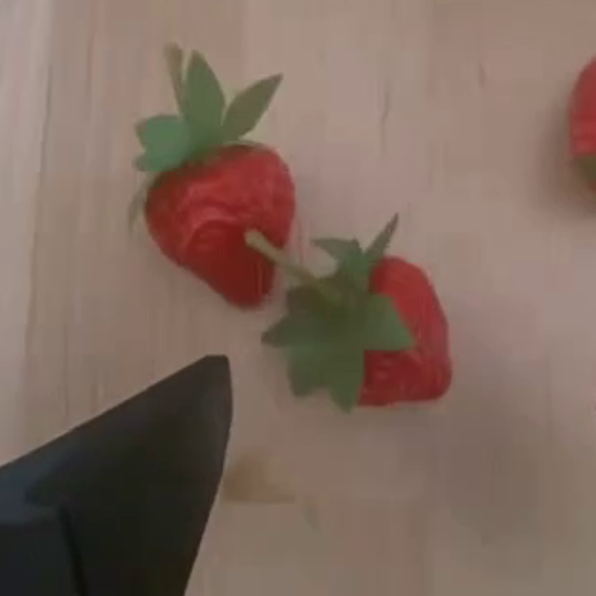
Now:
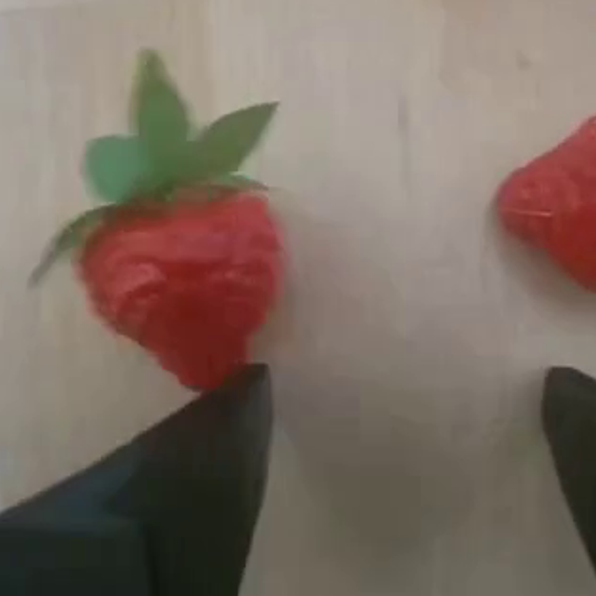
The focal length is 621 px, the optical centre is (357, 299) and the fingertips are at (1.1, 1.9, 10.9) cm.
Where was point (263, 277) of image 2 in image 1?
[283, 210]
